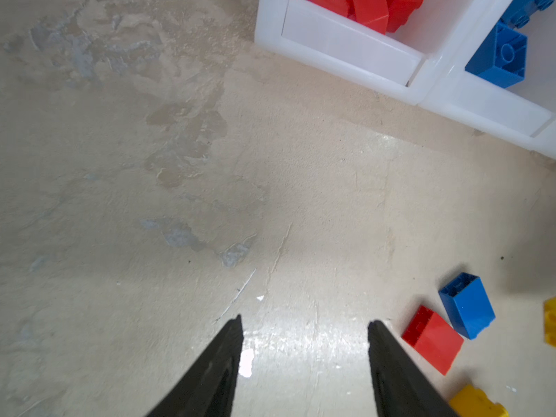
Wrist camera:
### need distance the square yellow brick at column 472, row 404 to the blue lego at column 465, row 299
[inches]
approx. 3 inches

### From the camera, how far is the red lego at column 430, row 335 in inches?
approx. 7 inches

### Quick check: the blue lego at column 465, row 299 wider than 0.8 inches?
yes

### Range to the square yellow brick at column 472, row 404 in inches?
approx. 7 inches

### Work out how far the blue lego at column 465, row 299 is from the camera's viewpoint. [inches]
approx. 7 inches

